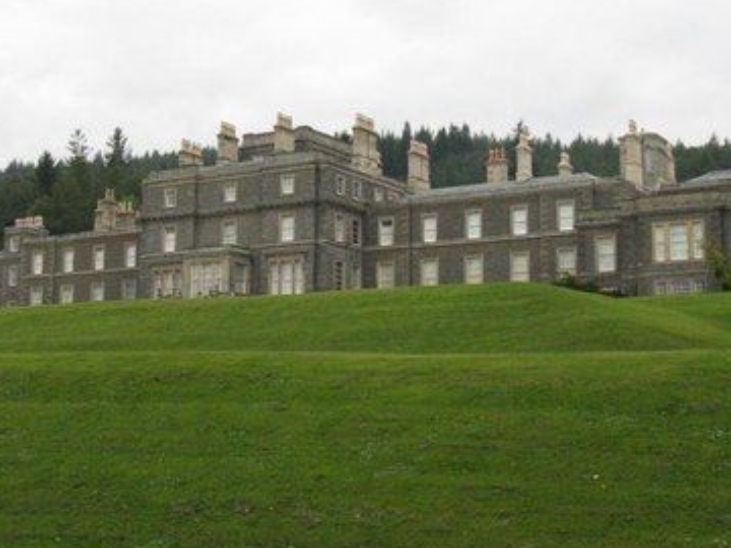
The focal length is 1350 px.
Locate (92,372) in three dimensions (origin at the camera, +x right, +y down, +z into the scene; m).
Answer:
(-6.64, 2.40, 32.69)

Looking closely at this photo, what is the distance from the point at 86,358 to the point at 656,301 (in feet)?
76.3

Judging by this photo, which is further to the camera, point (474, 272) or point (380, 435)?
point (474, 272)

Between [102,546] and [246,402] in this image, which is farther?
[246,402]

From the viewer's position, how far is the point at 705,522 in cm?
2042

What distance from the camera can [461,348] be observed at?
1506 inches

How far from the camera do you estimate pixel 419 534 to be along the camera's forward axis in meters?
21.0

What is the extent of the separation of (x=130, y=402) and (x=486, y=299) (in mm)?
17641

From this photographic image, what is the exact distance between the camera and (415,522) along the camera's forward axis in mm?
21446

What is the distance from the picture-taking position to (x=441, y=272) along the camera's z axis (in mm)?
79211

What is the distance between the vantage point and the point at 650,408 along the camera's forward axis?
2555cm

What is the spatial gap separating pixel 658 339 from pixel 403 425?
1310cm

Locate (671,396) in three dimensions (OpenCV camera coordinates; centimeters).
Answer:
(588, 236, 2604)

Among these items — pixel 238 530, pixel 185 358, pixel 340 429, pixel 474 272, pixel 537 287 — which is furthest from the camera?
pixel 474 272

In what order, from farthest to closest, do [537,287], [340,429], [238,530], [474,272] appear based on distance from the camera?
[474,272] → [537,287] → [340,429] → [238,530]

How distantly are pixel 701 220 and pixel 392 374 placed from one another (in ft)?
142

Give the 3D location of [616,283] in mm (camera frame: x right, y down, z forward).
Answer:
(13345, 487, 71986)

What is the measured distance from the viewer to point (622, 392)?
2652 cm

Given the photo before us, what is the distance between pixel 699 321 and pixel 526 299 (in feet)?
18.2

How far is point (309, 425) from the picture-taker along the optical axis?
87.7 feet

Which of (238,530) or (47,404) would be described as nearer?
(238,530)

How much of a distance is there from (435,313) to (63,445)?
1825 centimetres

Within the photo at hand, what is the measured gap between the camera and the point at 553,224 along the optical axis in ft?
249
